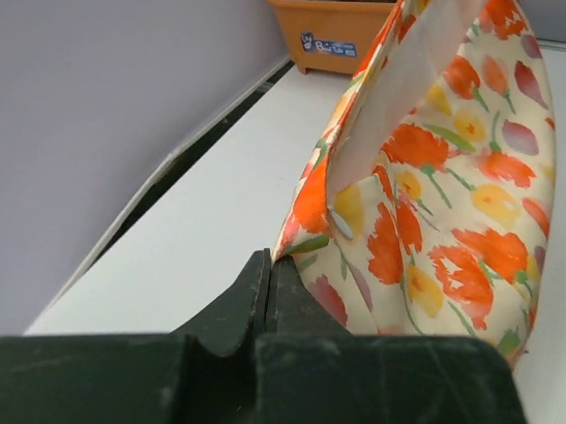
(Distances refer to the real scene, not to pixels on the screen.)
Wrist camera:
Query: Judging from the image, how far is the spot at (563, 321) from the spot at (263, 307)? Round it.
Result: 49 cm.
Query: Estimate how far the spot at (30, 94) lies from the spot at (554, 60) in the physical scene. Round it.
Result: 84 cm.
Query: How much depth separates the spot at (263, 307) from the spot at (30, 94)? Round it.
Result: 50 cm.
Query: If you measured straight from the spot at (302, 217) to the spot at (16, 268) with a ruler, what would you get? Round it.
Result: 69 cm.
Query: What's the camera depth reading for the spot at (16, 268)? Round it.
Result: 66 cm.
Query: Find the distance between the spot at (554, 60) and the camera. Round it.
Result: 68 cm.
